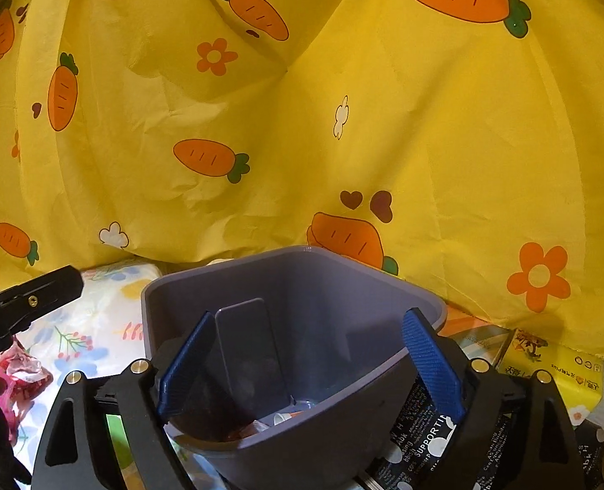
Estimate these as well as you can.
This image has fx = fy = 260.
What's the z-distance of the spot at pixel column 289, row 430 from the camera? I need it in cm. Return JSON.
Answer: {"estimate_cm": 9.7}
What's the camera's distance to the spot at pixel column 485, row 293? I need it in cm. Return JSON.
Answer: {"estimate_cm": 25.7}
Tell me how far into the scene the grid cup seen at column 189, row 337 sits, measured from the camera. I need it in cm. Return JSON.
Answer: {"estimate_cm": null}
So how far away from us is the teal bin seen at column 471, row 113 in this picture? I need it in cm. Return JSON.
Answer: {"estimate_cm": null}
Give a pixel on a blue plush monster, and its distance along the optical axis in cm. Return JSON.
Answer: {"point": null, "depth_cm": null}
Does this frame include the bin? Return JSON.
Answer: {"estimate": true}
